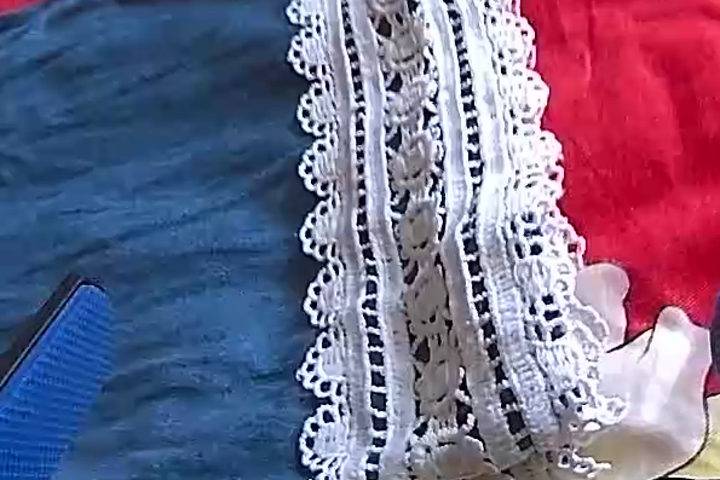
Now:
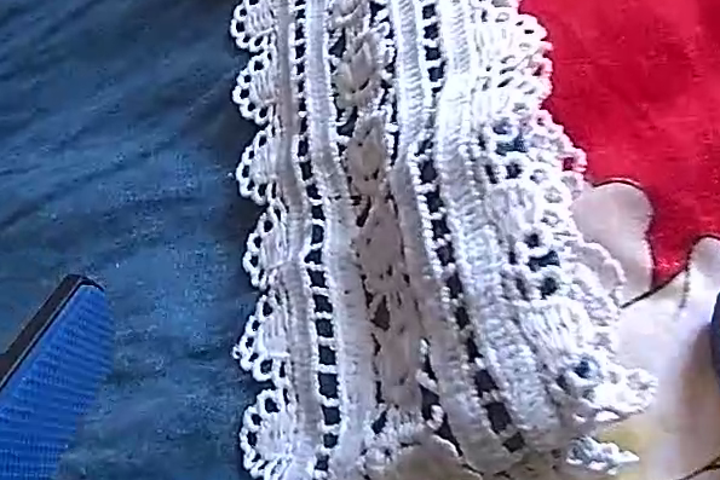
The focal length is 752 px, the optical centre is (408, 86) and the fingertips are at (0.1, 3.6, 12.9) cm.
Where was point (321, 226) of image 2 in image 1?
[374, 281]
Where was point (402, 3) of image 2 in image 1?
[451, 113]
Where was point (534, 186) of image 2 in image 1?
[550, 262]
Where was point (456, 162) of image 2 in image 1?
[493, 240]
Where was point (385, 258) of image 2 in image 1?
[430, 308]
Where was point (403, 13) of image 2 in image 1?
[451, 122]
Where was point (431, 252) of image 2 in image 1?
[471, 304]
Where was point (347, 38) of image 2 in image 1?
[403, 135]
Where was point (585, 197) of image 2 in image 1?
[582, 272]
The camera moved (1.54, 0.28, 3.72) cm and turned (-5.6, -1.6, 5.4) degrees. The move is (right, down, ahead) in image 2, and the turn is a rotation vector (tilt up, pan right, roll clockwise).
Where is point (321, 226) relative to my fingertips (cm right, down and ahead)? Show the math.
In image 1: (374, 281)
Lens distortion: small
With the camera's turn undone = (374, 281) rotated by (5.6, 1.6, -5.4) degrees = (410, 206)
Shift in x = 410 − 321 = 89 px
Pixels from centre = 410 − 408 = 2 px
Depth = (focal length × move right − pixels from centre × move ahead) / shift = (752 × 1.54 − 2 × 3.72) / 89 = (1158.08 − 7.44) / 89 = 1150.64 / 89 = 12.9 cm
Right of the camera = (x − centre x) × depth / focal length = (321 − 408) × 12.9 / 752 = -1.5 cm
Down from the camera = (y − centre y) × depth / focal length = (226 − 86) × 12.9 / 752 = 2.4 cm
Offset = (right, down, depth) − fingertips = (-1.5, 2.4, 12.9) − (0.1, 3.6, 12.9) = (-1.6, -1.2, 0.0) cm
If I closed now, would that point be between the fingertips? maybe
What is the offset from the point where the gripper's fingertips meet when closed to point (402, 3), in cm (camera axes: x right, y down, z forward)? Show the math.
In image 1: (451, 113)
Lens distortion: small
With the camera's turn undone = (451, 113) rotated by (5.6, 1.6, -5.4) degrees = (471, 34)
Shift in x = 471 − 402 = 69 px
Pixels from centre = 471 − 408 = 63 px
Depth = (focal length × move right − pixels from centre × move ahead) / shift = (752 × 1.54 − 63 × 3.72) / 69 = (1158.08 − 234.36) / 69 = 923.72 / 69 = 13.4 cm
Right of the camera = (x − centre x) × depth / focal length = (402 − 408) × 13.4 / 752 = -0.1 cm
Down from the camera = (y − centre y) × depth / focal length = (3 − 86) × 13.4 / 752 = -1.5 cm
Offset = (right, down, depth) − fingertips = (-0.1, -1.5, 13.4) − (0.1, 3.6, 12.9) = (-0.2, -5.1, 0.5) cm
If I closed now, would that point be between the fingertips? no
